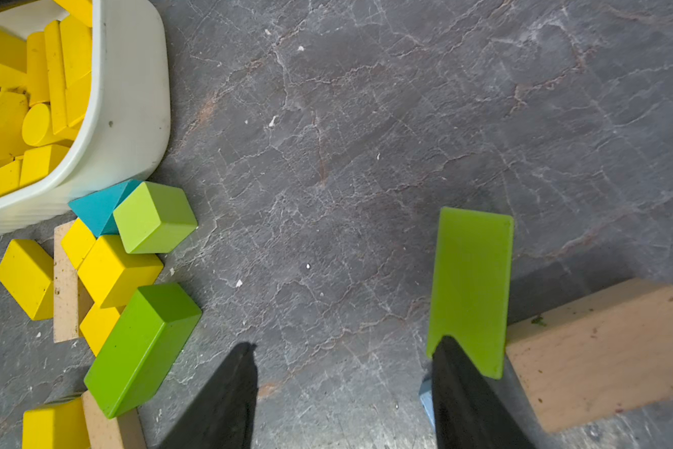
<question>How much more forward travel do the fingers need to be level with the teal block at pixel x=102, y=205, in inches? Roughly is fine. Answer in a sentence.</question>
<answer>Looking down the gripper's axis, the fingertips are behind the teal block at pixel x=102, y=205 by 5 inches.</answer>
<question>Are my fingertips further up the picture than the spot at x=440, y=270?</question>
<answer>No.</answer>
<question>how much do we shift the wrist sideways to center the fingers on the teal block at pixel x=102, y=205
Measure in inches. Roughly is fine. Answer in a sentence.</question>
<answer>I need to move sideways to line up with the teal block at pixel x=102, y=205, and the move is 6 inches to the left.</answer>
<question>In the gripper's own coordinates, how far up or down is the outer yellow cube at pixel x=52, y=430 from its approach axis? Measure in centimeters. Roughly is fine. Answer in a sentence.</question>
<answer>The gripper's vertical error to the outer yellow cube at pixel x=52, y=430, expressed in its own frame, is 13 centimeters down.</answer>
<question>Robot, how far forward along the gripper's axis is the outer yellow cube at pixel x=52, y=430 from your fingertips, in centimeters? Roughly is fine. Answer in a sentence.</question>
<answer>The forward offset of the outer yellow cube at pixel x=52, y=430 from the gripper's fingertips along the approach axis is 5 centimeters.</answer>
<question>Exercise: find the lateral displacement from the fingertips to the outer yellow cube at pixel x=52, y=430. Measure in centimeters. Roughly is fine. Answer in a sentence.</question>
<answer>The side-to-side move that centers the gripper on the outer yellow cube at pixel x=52, y=430 is 17 centimeters to the left.</answer>
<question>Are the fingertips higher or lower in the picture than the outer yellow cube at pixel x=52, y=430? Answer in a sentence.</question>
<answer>The fingertips are higher in the picture.</answer>
